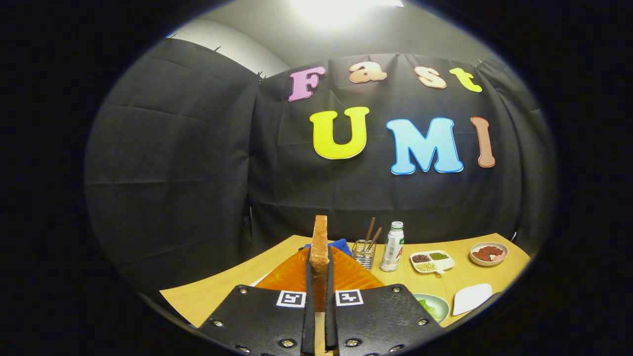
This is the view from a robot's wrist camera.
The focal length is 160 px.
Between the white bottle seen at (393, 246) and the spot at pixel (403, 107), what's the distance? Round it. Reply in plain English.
Straight line: 72 centimeters.

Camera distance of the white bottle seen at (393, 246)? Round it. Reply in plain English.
The depth is 43 centimeters.

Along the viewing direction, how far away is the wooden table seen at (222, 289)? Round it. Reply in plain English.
29 centimeters.

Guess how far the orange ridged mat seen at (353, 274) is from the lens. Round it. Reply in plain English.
About 9 centimeters.

